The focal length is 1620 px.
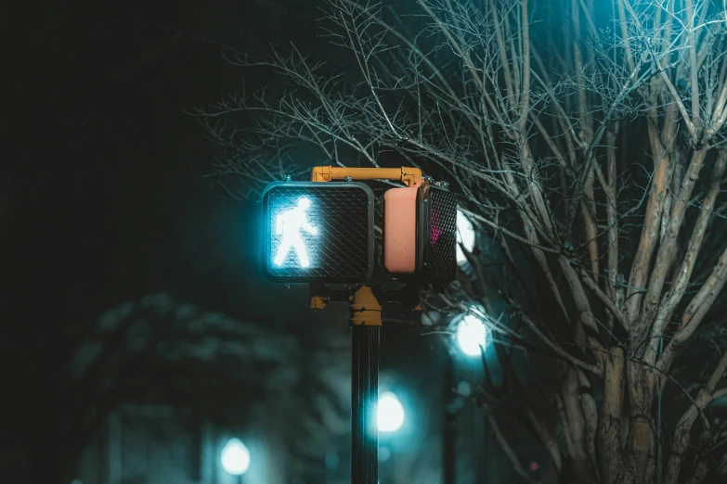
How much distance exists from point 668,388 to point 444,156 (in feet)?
20.5

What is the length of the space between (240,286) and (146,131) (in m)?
2.38

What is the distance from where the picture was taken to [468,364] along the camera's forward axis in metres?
21.0

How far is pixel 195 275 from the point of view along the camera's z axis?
70.0 ft

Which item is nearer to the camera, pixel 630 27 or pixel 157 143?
pixel 630 27

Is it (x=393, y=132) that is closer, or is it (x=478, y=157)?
(x=393, y=132)

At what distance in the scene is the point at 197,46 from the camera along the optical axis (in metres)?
21.3

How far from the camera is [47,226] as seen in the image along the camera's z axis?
2108cm

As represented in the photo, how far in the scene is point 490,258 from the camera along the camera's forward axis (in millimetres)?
20734

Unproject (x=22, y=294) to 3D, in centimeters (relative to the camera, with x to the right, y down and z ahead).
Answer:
(-437, 67, 2083)

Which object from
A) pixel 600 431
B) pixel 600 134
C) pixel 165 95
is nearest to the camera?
pixel 600 134

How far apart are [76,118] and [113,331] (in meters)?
2.85

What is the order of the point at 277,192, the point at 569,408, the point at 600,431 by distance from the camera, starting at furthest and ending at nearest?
the point at 569,408
the point at 600,431
the point at 277,192

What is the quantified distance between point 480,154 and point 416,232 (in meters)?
12.2

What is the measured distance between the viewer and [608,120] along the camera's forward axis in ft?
42.9

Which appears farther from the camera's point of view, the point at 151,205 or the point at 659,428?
the point at 151,205

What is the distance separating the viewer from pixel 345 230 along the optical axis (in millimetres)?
6867

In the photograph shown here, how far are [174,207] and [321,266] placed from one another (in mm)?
14522

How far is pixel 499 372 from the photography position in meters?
21.0

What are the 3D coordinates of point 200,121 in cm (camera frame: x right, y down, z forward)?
(-211, -157, 2102)

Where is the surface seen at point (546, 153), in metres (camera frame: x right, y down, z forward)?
(2.23, -1.08, 19.83)

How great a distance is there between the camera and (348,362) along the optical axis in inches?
845

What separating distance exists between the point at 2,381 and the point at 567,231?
9.40 metres
